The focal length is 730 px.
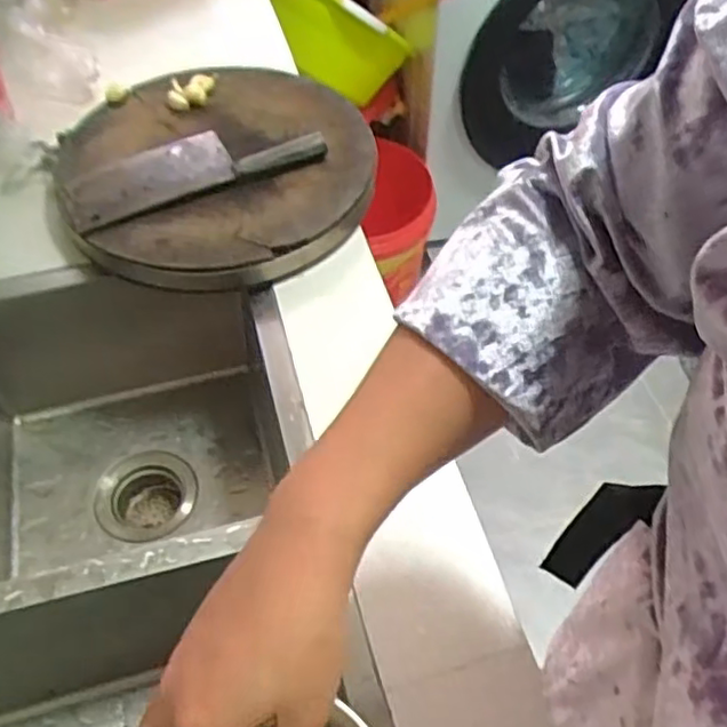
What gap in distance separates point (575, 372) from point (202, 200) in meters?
0.498

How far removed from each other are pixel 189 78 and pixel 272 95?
97mm

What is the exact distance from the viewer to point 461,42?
1284 millimetres

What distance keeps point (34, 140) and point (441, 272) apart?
649mm

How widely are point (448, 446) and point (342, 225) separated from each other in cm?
45.2

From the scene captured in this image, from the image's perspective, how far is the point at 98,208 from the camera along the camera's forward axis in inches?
28.64

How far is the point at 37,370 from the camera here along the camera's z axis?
80.9 centimetres

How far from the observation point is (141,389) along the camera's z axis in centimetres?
86.6

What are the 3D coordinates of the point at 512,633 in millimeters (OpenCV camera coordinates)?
(110, 200, 539)

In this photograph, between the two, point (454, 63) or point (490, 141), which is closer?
point (454, 63)

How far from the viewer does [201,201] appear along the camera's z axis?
73.4 centimetres

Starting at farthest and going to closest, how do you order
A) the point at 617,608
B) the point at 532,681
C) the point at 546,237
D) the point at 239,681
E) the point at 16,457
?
the point at 16,457 > the point at 532,681 > the point at 617,608 > the point at 546,237 > the point at 239,681

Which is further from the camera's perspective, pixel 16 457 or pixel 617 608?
pixel 16 457

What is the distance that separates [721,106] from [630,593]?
25.7 cm

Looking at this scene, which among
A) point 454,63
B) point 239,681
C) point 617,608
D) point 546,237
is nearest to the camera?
point 239,681

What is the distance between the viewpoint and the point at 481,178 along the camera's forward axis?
164.0 cm

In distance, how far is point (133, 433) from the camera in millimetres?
839

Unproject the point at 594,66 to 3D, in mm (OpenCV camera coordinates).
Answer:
(540, -692, 1702)

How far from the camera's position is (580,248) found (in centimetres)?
32.6

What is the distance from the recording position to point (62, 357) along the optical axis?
80.9cm

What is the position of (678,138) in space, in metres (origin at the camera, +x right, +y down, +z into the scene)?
(0.120, -0.086, 0.279)

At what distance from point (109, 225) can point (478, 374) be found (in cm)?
51.3

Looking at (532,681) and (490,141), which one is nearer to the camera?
(532,681)
